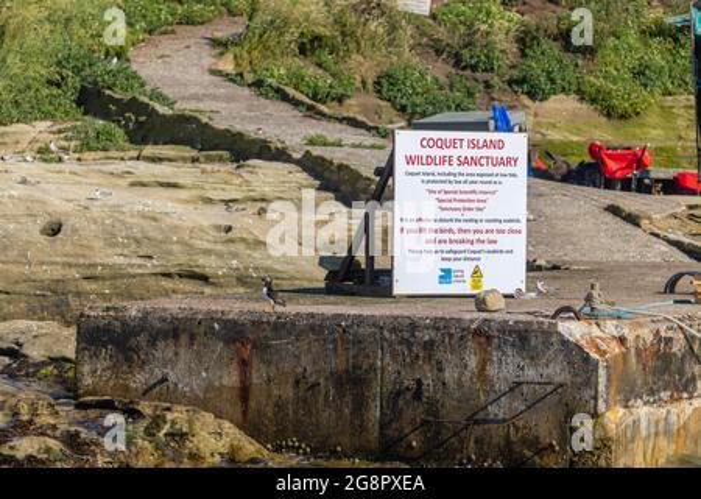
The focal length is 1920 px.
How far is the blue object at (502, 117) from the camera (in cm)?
2014.1
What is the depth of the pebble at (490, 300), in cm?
1211.7
